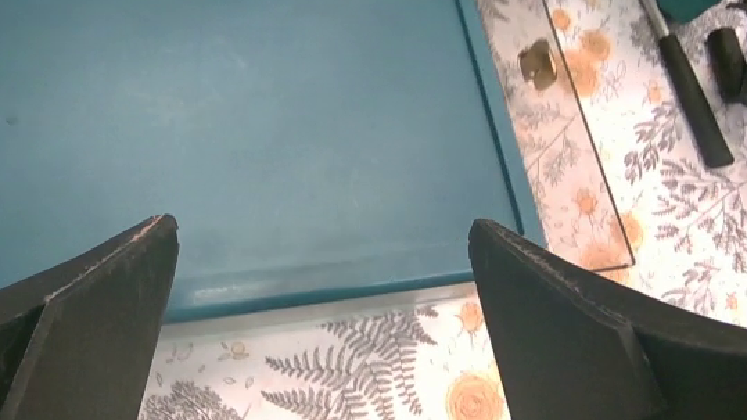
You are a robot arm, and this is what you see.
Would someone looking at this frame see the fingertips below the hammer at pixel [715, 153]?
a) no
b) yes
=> b) yes
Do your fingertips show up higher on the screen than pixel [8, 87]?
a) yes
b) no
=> b) no
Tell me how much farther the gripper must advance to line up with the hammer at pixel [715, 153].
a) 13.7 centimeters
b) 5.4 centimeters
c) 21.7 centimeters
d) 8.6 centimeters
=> c) 21.7 centimeters
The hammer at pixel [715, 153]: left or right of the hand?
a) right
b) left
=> a) right
